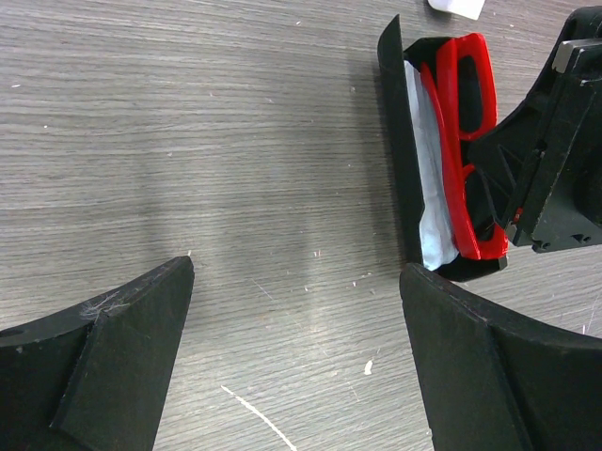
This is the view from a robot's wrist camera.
The surface at <444, 119> lies at roughly two hundred forty millimetres from the camera.
The surface at <206, 171> lies at roughly two hundred six millimetres from the camera.
The surface at <589, 126> lies at roughly one hundred twenty-nine millimetres from the camera.
The surface at <545, 15> lies at roughly three hundred thirty millimetres from the camera.
The surface at <273, 349> lies at roughly two hundred seventeen millimetres from the camera.
The surface at <500, 258> lies at roughly two hundred forty-six millimetres from the camera.
In this image, the depth of the surface at <500, 273> is roughly two hundred ninety-five millimetres.
